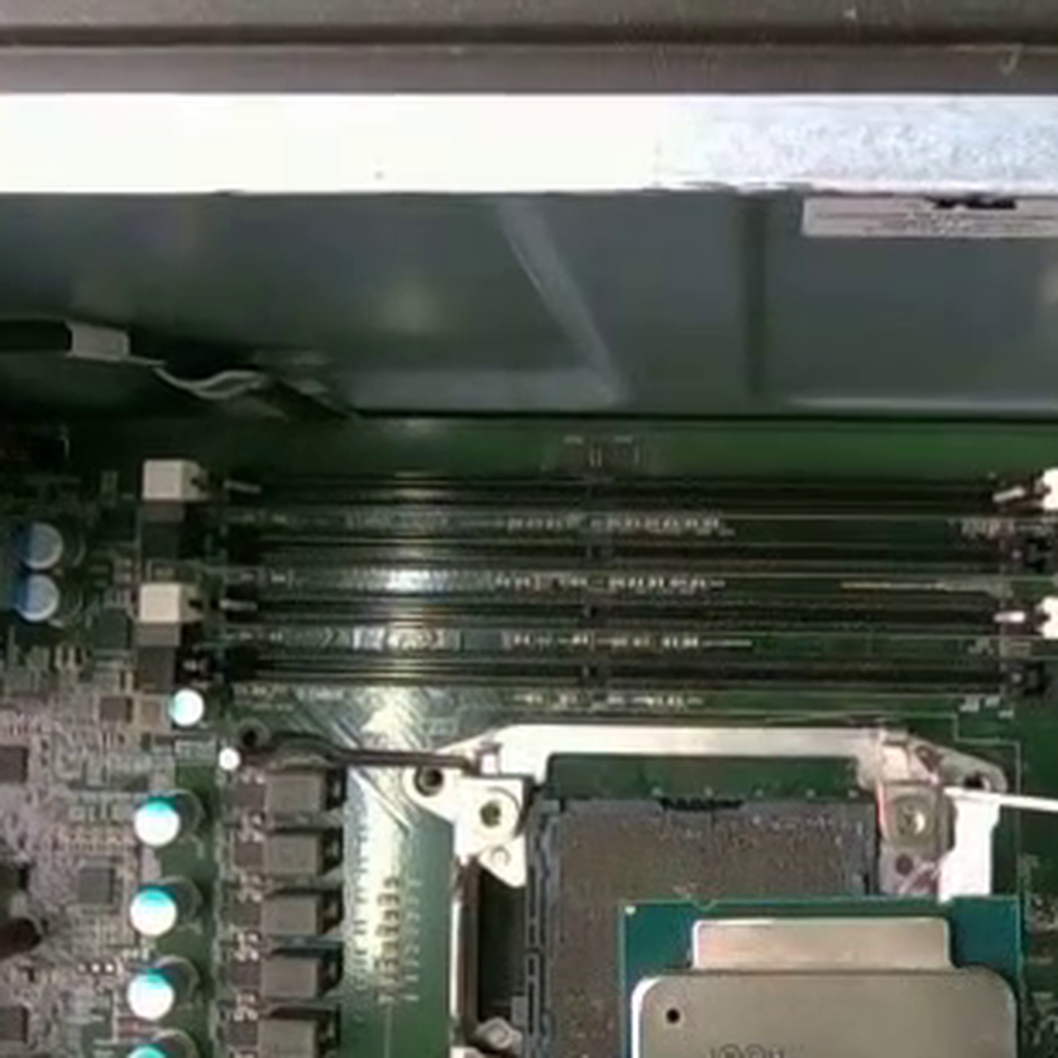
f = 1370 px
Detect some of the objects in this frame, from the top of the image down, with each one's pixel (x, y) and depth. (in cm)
- cylindrical capacitor: [39, 544]; 23.4 cm
- cylindrical capacitor: [36, 595]; 23.1 cm
- cylindrical capacitor: [163, 819]; 22.7 cm
- cylindrical capacitor: [156, 908]; 22.6 cm
- cylindrical capacitor: [163, 987]; 22.6 cm

